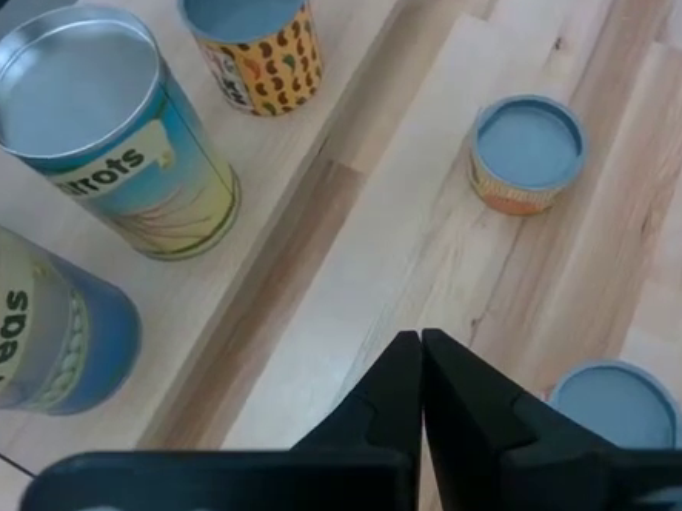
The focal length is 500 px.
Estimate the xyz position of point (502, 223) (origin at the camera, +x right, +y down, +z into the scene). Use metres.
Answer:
(0.100, -0.019, 0.302)

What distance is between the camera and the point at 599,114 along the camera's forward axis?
0.321m

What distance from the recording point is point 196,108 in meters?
0.298

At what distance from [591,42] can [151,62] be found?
302mm

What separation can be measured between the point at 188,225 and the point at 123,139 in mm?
66

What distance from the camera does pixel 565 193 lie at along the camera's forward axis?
0.304 metres

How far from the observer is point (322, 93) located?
0.295 metres

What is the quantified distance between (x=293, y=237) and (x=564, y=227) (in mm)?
167

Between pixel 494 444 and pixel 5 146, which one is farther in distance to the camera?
pixel 5 146

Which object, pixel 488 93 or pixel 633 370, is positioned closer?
pixel 633 370

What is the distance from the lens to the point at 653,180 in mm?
300

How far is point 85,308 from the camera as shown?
0.211m

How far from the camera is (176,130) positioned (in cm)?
20.0

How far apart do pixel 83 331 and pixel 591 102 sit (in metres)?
0.326

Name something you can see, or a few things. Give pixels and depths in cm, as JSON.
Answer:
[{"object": "shelf", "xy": [222, 257], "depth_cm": 26.3}]

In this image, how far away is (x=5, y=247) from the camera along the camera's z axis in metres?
0.174

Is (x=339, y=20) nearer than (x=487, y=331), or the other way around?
(x=487, y=331)

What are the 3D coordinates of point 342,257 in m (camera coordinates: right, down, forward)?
(0.001, 0.002, 0.306)
